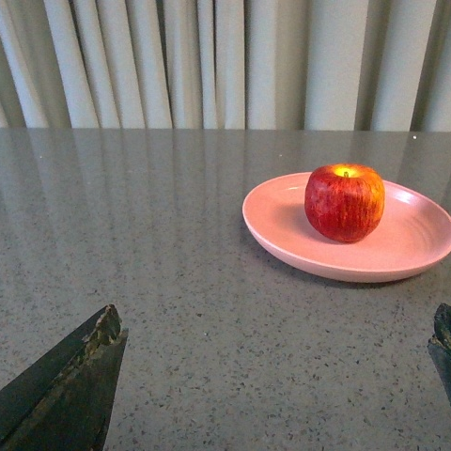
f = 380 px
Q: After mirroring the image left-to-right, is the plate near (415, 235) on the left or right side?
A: Left
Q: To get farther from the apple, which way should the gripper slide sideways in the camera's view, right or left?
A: Left
